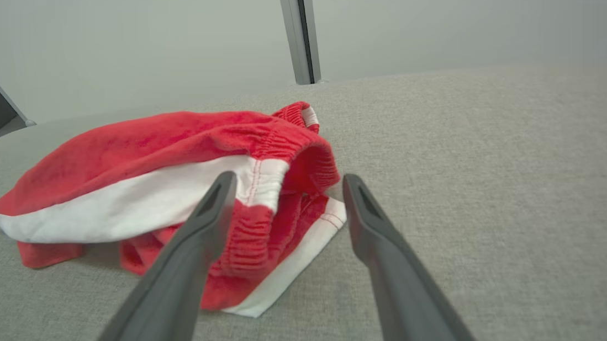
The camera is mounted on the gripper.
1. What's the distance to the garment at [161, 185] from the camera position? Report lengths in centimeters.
Around 13.7 cm.
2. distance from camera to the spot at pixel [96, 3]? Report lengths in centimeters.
Close to 59.0 cm.
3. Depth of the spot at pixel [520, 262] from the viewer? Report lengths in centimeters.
I'd say 14.4 cm.
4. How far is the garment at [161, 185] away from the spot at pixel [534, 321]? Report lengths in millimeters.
About 190 mm apart.
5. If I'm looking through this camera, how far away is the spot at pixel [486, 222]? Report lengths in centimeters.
Its depth is about 16.3 cm.
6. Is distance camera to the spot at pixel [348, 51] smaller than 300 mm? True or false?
false
